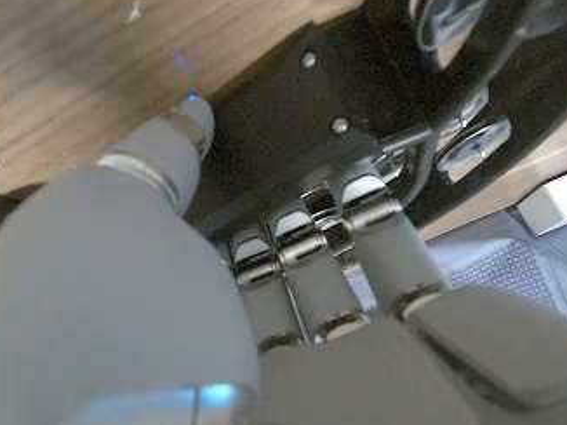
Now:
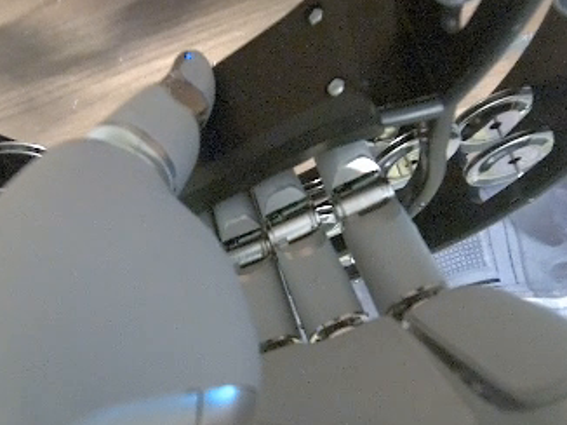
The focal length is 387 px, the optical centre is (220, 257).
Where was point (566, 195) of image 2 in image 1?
out of view
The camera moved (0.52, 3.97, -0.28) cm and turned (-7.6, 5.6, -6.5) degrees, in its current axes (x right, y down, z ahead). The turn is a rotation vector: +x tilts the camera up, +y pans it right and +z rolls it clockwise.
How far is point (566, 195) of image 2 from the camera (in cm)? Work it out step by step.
Match in image 1: out of view, so can't triangulate
Depth by eye ≈ 50.7 cm
